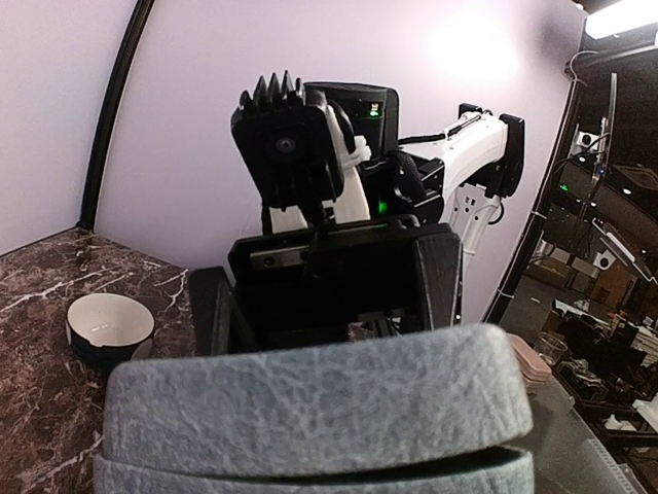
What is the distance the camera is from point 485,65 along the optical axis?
2.062ft

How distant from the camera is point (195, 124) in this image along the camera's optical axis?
0.703 metres

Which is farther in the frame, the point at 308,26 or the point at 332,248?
the point at 308,26

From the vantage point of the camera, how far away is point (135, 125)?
709 mm

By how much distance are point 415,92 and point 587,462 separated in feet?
2.601

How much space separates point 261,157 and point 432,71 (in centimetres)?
65.9

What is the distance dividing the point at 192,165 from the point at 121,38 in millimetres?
360

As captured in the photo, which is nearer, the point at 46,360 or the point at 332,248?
the point at 332,248

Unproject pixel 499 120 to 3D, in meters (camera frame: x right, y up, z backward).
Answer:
(0.228, 0.162, -0.391)

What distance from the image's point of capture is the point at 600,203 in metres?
0.570

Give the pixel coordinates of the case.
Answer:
(308, 401)

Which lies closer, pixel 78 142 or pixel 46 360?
pixel 46 360

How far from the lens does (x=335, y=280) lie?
172mm

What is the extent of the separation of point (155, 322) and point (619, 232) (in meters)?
0.865

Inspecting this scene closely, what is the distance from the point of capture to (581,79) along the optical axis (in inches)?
23.72

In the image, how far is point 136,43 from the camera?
648 millimetres

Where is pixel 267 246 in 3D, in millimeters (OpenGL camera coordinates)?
(-27, 1, -183)

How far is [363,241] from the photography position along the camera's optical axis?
16.2cm
